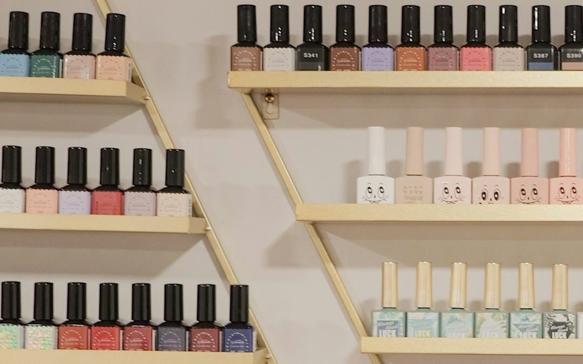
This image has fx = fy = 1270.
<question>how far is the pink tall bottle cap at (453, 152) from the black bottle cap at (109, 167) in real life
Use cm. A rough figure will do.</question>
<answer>38 cm</answer>
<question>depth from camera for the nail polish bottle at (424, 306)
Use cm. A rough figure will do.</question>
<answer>138 cm</answer>
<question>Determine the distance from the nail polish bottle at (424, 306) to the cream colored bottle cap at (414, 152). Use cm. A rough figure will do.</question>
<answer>17 cm</answer>
